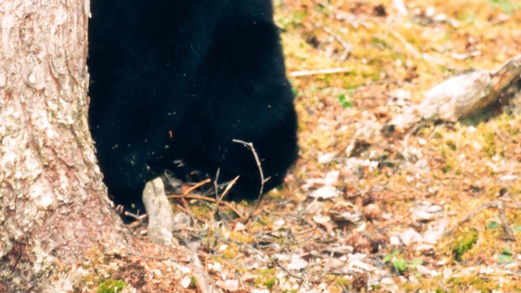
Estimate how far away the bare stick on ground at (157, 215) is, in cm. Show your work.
Endpoints: (155, 178), (164, 245)
Actual size: about 25.0 cm
Size in the image = sqrt((164 - 155)^2 + (245 - 178)^2) = 68 px
Focal length: about 1780 px
Distance = focal length * actual size / size in the image = 1780 * 25.0 / 68 = 654.4 cm
